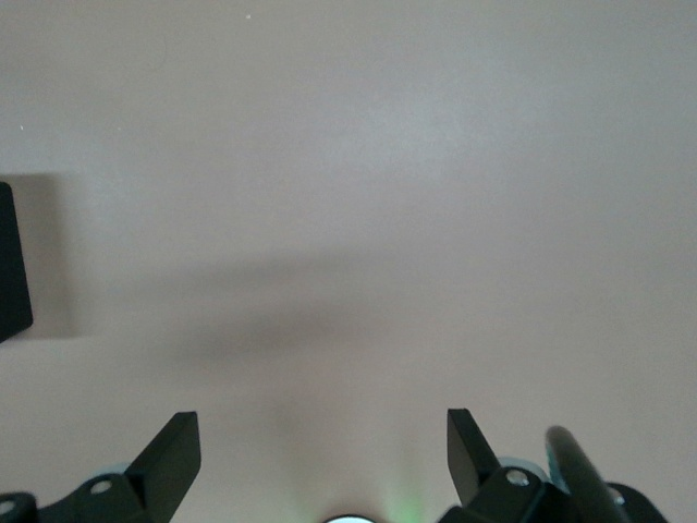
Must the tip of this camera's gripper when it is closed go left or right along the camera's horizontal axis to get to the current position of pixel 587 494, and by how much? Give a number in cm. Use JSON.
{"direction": "right", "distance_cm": 6.5}

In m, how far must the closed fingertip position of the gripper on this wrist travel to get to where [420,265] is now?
0.477

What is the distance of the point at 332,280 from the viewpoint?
2.066ft

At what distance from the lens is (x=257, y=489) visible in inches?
27.23

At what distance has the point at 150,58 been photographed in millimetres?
581

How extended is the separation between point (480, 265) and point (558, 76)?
0.280 meters

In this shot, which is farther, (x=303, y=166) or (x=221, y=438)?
(x=221, y=438)

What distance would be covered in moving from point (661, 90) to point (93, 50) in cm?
79.0

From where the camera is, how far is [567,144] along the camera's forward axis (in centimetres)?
59.1

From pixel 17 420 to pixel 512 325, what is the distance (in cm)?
80.0

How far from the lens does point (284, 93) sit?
586 mm

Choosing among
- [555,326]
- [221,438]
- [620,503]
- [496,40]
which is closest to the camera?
[620,503]

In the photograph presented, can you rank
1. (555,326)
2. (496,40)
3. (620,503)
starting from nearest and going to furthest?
1. (620,503)
2. (496,40)
3. (555,326)

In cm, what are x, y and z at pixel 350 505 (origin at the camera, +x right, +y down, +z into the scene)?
(-0.2, 40.1, 69.4)

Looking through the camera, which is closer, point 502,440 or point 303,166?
point 303,166

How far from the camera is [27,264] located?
2.069 feet

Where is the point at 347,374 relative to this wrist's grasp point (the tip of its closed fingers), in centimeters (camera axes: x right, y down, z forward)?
(0.6, 11.2, 49.0)

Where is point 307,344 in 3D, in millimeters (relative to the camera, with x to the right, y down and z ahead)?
(-67, 125, 647)

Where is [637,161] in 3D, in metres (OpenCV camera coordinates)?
(0.407, -0.144, 0.593)

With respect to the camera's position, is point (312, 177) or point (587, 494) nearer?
point (587, 494)

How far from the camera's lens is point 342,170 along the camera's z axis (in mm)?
602

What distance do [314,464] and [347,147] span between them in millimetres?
502

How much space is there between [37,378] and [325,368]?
1.506 feet

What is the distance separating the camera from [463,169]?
0.599m

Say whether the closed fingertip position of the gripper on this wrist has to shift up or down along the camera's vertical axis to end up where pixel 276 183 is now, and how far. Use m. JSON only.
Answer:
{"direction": "up", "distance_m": 0.174}

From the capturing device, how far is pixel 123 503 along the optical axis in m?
0.097

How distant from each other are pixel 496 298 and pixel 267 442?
427 mm
